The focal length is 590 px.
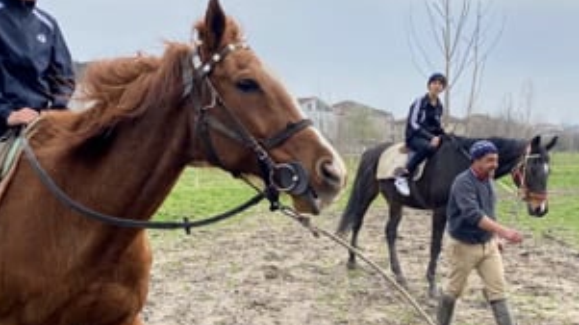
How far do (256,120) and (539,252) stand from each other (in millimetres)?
6663

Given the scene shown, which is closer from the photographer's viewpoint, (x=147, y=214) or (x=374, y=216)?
(x=147, y=214)

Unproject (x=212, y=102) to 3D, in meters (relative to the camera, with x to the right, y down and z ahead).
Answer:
(-0.27, -0.20, 2.02)

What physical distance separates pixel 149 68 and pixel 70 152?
17.8 inches

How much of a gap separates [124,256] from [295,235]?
7.68 meters

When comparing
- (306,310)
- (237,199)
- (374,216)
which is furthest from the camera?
(374,216)

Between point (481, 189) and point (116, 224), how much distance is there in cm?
364

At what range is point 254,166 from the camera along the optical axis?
6.56 ft

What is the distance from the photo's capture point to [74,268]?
2.18m

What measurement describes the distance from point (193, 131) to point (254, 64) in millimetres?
317

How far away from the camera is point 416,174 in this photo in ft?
23.6

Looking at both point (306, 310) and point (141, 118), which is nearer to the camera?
point (141, 118)

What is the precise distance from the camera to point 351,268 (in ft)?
24.7

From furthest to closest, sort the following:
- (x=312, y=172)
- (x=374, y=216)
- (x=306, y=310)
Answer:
1. (x=374, y=216)
2. (x=306, y=310)
3. (x=312, y=172)

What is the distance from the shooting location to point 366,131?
5200 mm

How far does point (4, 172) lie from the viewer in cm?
238

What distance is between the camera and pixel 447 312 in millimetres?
5210

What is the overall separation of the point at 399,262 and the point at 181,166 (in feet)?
19.8

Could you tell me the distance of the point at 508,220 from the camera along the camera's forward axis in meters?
7.95

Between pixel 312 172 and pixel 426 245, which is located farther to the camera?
pixel 426 245

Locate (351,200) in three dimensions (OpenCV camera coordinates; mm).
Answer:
(847, 543, 8381)

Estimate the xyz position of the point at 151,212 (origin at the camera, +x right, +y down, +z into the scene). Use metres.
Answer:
(-0.52, 0.19, 2.19)

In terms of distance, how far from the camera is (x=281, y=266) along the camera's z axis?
757cm
